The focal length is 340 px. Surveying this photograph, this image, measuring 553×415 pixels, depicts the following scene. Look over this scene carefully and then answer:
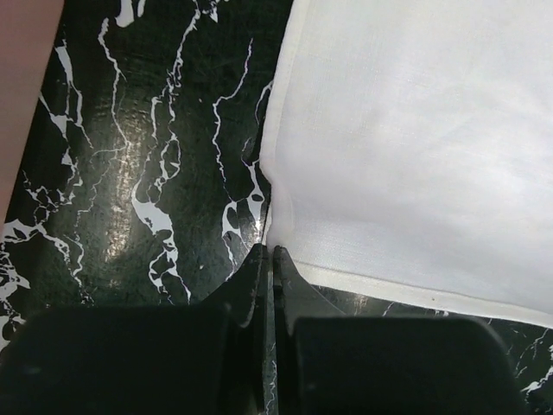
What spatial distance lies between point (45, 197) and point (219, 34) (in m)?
0.13

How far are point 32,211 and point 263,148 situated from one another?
5.41 inches

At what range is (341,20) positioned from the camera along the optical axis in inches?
7.49

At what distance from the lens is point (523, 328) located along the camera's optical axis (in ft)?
0.92

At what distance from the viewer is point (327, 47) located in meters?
0.19

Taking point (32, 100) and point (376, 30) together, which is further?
point (376, 30)

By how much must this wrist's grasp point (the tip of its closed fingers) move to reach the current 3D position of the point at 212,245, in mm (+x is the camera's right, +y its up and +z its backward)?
(-40, -2, -65)

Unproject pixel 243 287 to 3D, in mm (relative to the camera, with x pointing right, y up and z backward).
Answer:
(-10, -22, -95)

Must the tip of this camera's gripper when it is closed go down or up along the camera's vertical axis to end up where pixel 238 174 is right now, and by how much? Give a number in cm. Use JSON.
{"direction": "up", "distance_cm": 4.1}

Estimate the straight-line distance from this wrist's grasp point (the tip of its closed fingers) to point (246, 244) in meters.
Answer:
0.07

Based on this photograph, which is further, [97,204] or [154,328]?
[97,204]

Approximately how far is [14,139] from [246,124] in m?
0.12

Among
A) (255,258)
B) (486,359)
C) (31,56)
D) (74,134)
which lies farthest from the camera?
(74,134)

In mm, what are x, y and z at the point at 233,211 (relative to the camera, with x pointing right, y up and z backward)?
(-27, 0, -210)

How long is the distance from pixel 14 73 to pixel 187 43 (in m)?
0.08

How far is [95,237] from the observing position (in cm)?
20.0

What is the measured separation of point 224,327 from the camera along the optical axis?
0.131ft

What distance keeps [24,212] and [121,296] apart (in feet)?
0.24

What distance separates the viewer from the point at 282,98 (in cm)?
19.6

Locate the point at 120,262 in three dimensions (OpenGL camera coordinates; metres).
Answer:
(-0.097, -0.032, -0.206)

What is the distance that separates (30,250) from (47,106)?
83mm

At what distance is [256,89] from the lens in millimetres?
194

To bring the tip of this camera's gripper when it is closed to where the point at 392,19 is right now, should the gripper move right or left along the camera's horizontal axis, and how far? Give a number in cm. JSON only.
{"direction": "right", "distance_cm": 6.8}

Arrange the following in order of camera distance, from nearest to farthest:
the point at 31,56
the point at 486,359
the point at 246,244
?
the point at 486,359, the point at 31,56, the point at 246,244

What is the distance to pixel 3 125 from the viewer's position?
16.1cm

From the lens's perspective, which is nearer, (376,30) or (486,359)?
(486,359)

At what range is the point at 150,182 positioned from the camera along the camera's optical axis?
197 millimetres
